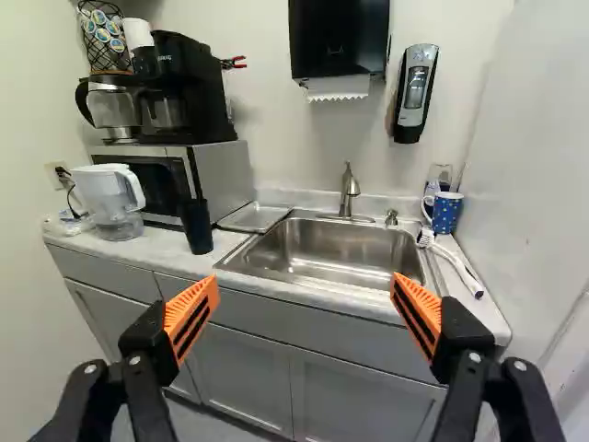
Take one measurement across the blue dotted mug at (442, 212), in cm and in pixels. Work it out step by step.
Real size ≈ 15.0 cm
Opposite edges: (442, 191), (442, 233)
Size in the image = 233 - 191 = 42 px
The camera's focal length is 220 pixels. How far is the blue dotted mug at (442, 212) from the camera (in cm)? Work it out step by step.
Distance from the camera = focal length · real size / size in the image = 220 · 15.0 / 42 = 78.6 cm
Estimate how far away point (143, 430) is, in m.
0.08
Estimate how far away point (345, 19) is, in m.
0.61
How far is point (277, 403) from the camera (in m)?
0.80
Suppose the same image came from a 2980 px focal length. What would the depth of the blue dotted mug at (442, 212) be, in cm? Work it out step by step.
Distance from the camera = focal length · real size / size in the image = 2980 · 15.0 / 42 = 1064.3 cm
